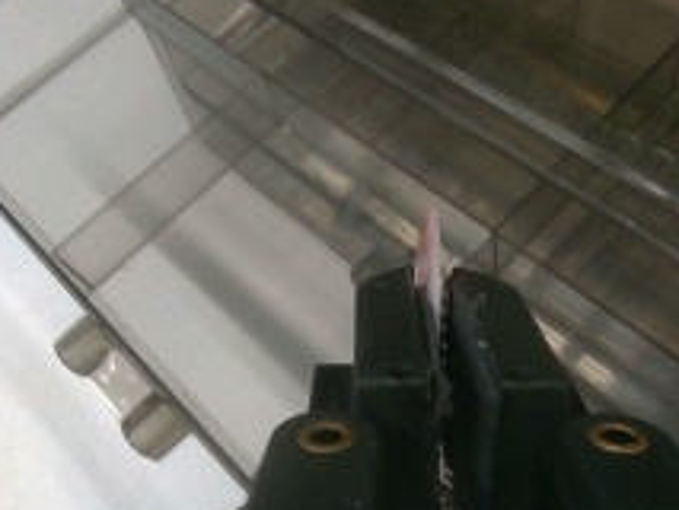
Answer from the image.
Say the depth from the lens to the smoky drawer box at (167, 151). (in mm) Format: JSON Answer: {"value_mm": 287}
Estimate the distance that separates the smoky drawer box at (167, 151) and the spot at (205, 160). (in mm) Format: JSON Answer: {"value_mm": 19}
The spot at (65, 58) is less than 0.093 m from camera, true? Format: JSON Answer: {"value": false}
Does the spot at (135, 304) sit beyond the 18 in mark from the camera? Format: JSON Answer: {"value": false}
